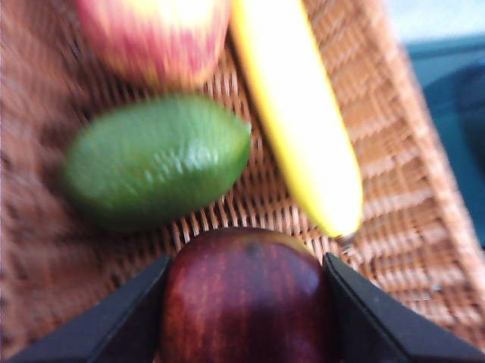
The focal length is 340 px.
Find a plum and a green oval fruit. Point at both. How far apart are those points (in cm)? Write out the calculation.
Plum: at (247, 299), depth ≈ 9.2 cm
Green oval fruit: at (155, 159), depth ≈ 13.6 cm
Gap across the image ≈ 5.5 cm
Depth gap = 13.6 − 9.2 = 4.4 cm
Distance = √(gap across the image² + depth gap²) = √(5.5² + 4.4²) = 7.0 cm
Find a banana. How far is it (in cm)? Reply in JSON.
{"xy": [300, 114], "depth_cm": 17.1}
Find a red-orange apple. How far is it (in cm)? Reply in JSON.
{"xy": [155, 34], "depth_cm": 14.3}
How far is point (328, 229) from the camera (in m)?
0.167
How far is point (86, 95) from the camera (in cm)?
18.6
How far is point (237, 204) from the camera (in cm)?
19.5
